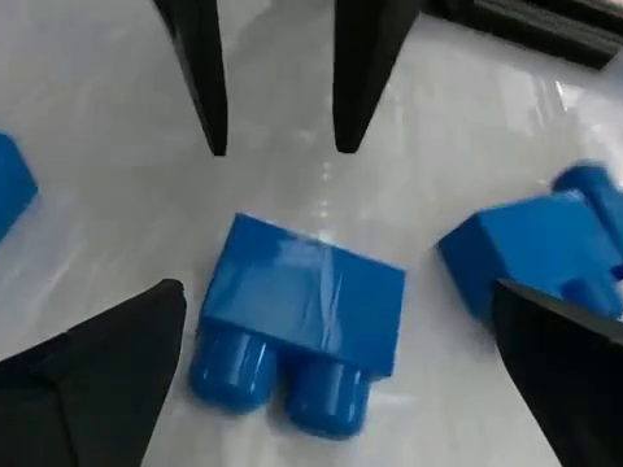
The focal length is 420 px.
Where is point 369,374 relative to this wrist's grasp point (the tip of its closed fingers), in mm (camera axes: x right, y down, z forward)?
(12, 26, 23)

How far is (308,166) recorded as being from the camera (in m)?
0.20

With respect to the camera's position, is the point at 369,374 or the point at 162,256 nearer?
the point at 369,374

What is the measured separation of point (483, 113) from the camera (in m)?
0.26

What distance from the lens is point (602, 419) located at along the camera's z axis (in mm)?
73

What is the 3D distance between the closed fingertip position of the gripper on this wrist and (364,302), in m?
0.03

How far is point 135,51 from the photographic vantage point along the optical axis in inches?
8.12

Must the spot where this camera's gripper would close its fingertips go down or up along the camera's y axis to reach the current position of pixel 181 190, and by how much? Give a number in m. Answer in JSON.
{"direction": "up", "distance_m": 0.037}

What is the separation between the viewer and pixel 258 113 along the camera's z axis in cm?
20.9

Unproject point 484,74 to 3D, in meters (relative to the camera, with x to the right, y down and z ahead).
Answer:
(0.113, -0.104, 0.276)

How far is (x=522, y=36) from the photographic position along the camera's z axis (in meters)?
0.30

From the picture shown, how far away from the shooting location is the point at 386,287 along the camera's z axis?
0.472 ft

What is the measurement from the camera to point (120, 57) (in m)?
0.20

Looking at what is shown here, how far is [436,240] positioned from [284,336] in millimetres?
106

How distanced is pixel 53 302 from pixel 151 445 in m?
0.06

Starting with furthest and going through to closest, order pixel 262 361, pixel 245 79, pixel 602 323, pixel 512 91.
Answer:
pixel 512 91
pixel 245 79
pixel 262 361
pixel 602 323

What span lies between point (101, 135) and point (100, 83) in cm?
3.1

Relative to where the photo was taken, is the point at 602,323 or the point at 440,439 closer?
the point at 602,323

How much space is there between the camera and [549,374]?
8.6 cm

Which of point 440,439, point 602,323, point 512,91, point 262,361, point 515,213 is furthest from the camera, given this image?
point 512,91

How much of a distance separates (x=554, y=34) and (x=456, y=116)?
0.12 metres

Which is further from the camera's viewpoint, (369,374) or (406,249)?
(406,249)

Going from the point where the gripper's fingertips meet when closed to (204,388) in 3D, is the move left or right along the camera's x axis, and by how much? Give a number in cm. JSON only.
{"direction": "left", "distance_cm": 3.9}

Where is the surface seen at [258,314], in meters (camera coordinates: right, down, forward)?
(-0.016, 0.025, 0.129)

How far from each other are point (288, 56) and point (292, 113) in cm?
4.3

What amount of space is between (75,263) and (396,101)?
7.23 inches

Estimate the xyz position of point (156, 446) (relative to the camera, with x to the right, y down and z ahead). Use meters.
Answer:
(-0.050, 0.069, 0.133)
